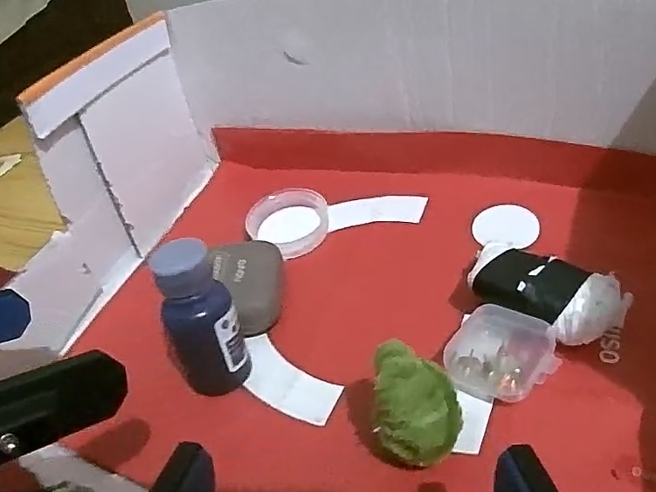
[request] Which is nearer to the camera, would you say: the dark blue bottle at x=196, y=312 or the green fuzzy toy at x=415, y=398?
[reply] The green fuzzy toy.
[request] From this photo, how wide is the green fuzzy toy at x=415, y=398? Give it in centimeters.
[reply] 2.5 centimeters.
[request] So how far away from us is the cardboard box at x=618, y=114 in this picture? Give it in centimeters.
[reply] 21.5 centimeters.
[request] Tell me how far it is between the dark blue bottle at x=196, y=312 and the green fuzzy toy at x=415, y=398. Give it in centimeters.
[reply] 8.1 centimeters.
